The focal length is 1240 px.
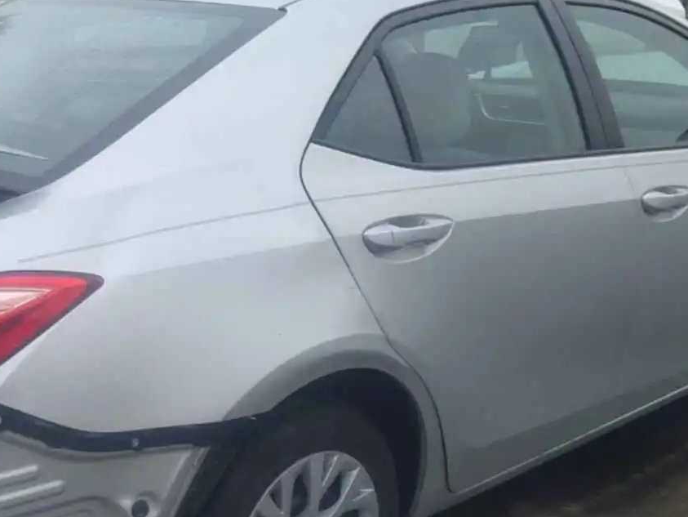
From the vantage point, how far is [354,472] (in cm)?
288

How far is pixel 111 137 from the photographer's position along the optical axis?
2577mm

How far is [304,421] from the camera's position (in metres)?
2.70

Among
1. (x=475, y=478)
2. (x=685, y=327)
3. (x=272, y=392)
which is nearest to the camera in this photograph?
(x=272, y=392)

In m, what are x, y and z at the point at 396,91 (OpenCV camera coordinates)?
(0.13, -0.41, 3.12)

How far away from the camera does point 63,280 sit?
7.45 ft

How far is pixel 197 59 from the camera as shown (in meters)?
2.86

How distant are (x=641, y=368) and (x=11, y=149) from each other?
2.07m

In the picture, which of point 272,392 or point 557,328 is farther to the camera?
point 557,328

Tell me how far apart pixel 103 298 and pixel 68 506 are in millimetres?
402

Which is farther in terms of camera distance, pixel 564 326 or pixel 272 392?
pixel 564 326

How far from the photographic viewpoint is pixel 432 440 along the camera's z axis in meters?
3.09

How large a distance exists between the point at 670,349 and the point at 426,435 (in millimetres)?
1207

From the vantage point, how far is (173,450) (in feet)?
7.91

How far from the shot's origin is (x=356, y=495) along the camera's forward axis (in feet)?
9.51

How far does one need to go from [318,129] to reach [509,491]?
177cm

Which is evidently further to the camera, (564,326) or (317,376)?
(564,326)

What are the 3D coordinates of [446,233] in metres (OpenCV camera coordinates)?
(0.24, -0.06, 3.02)

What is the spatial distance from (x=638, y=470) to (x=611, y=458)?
0.12 meters

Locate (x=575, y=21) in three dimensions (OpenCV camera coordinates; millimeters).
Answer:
(668, -686, 3743)

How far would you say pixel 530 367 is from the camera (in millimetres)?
3344

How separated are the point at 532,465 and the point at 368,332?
99 cm

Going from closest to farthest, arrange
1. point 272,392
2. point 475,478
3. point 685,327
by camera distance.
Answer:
1. point 272,392
2. point 475,478
3. point 685,327
